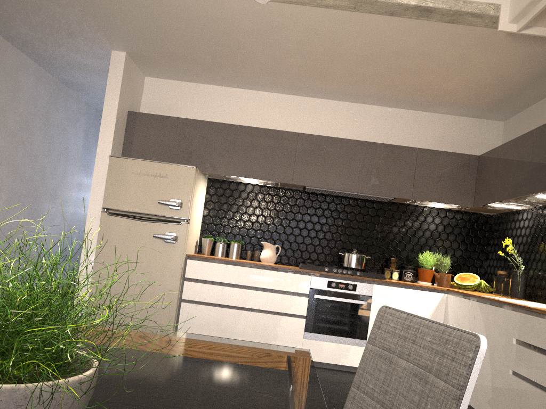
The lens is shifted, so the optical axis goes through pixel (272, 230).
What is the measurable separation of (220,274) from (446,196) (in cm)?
235

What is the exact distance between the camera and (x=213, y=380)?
1.07 meters

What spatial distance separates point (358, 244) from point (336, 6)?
252 cm

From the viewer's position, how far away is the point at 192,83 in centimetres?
515

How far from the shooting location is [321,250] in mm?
5031

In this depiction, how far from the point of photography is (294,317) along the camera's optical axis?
4433mm

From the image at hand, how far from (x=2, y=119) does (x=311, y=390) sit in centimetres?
482

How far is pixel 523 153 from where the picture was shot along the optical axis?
380 cm

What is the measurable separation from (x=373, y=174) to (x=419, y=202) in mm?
550

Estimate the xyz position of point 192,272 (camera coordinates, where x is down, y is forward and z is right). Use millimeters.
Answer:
(401, 4449, -761)

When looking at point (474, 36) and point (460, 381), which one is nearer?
point (460, 381)

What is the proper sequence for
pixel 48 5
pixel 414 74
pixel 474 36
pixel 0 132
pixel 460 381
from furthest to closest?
pixel 0 132
pixel 414 74
pixel 48 5
pixel 474 36
pixel 460 381

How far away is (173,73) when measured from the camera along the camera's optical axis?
4.93m

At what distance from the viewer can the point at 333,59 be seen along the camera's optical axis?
406cm

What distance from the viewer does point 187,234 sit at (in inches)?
175

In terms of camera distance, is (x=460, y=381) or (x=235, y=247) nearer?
(x=460, y=381)

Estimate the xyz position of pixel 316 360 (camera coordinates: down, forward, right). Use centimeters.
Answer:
(121, 439, 41)

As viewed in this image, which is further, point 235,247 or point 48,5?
point 235,247

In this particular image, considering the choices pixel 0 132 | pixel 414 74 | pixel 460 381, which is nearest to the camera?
pixel 460 381

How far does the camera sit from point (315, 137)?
474 cm

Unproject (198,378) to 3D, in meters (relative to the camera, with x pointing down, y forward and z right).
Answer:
(0.34, 1.07, -0.17)

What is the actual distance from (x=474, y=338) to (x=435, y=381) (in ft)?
0.44

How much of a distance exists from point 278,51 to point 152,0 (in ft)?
3.67
